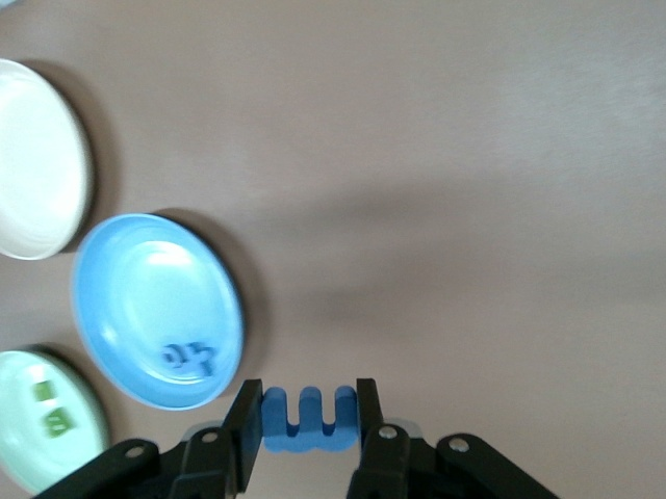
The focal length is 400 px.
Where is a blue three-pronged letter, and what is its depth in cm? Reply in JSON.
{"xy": [309, 418], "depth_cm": 14.9}
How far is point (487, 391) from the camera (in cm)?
31.6
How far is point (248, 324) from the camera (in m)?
0.371
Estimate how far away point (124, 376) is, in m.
0.414
